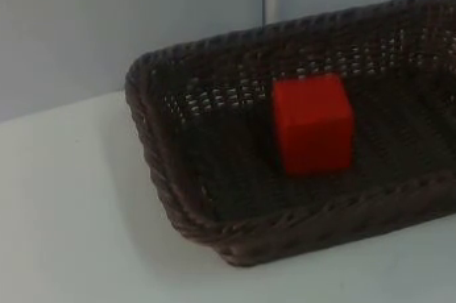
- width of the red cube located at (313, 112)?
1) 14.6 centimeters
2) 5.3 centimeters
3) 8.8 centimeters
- 2
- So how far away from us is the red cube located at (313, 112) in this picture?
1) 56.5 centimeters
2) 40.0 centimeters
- 1
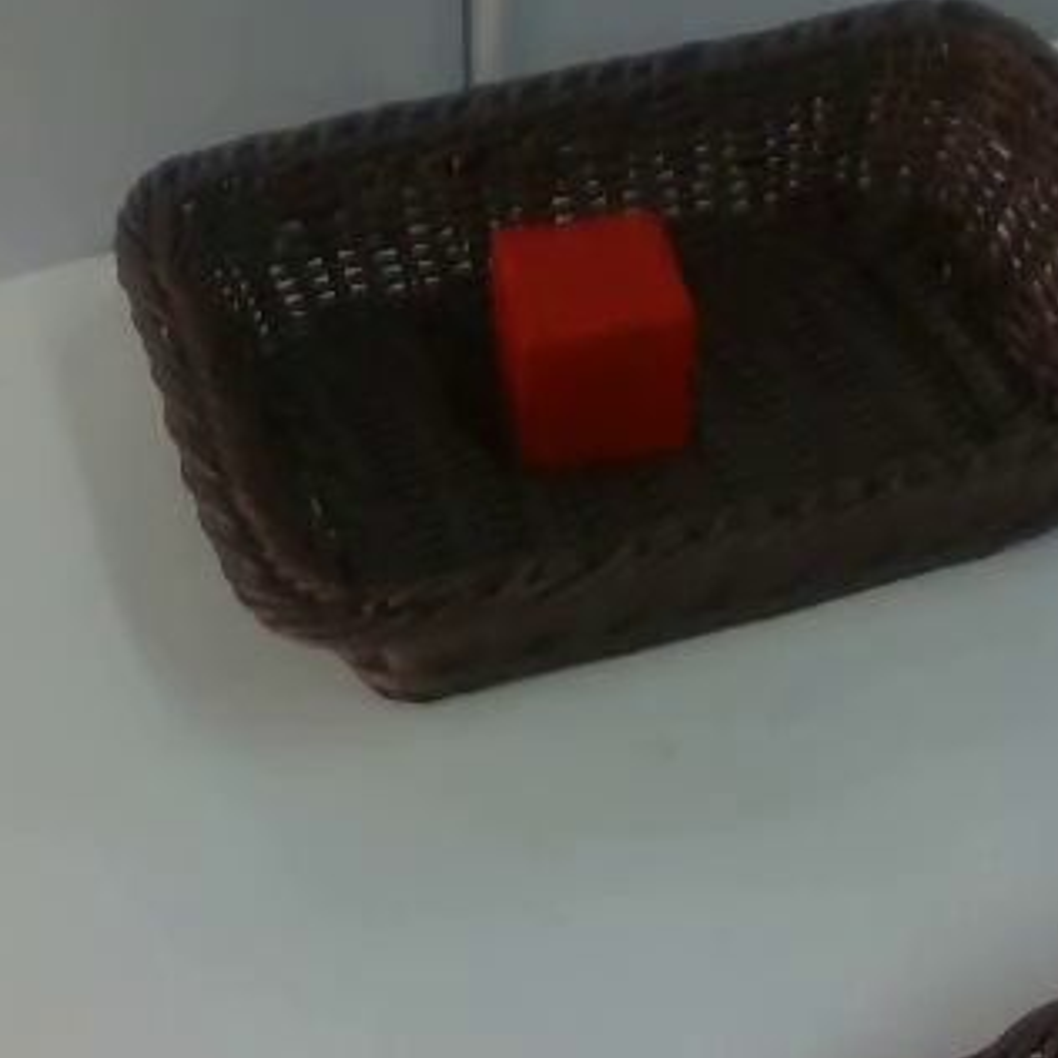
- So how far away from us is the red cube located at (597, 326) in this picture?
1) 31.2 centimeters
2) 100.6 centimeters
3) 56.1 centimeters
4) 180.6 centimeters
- 3
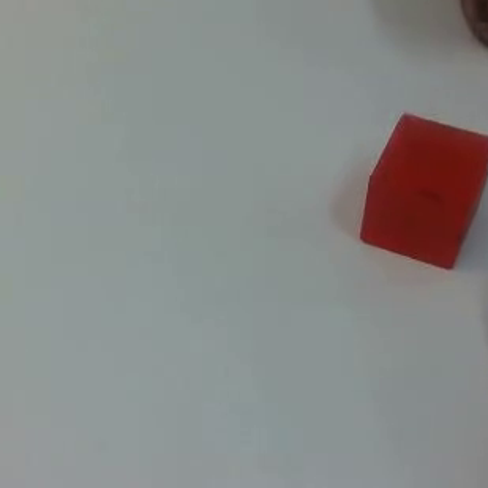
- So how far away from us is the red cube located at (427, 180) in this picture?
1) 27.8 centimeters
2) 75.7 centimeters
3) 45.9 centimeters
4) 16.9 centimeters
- 3
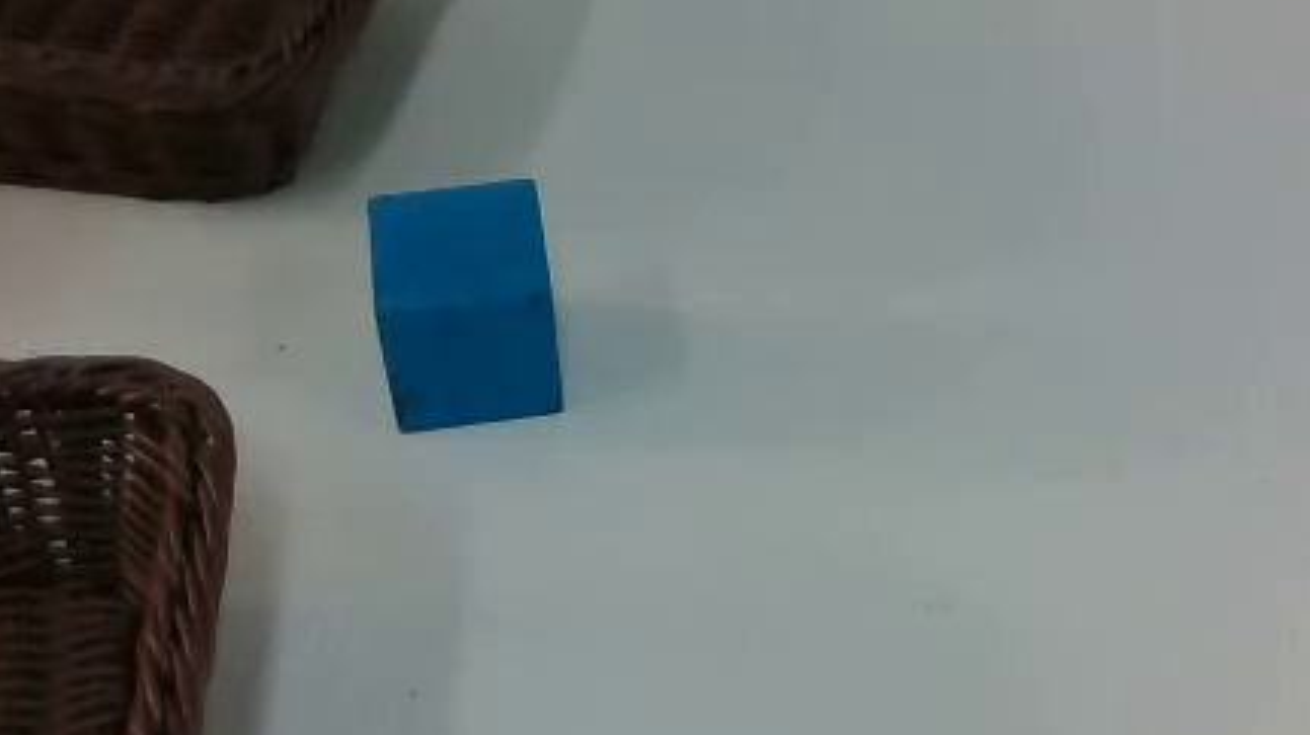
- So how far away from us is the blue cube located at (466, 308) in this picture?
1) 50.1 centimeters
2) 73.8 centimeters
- 1
